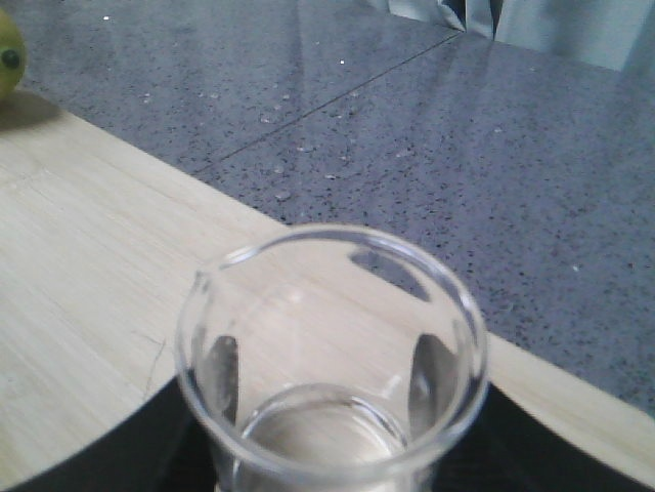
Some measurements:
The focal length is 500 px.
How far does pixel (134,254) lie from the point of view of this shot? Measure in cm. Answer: 17.9
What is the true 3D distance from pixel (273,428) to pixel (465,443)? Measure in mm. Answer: 54
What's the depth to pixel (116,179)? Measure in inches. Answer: 8.5
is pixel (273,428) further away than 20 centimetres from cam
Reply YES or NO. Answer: NO
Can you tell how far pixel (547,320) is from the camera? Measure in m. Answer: 0.184
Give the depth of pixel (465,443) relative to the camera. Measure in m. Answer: 0.082
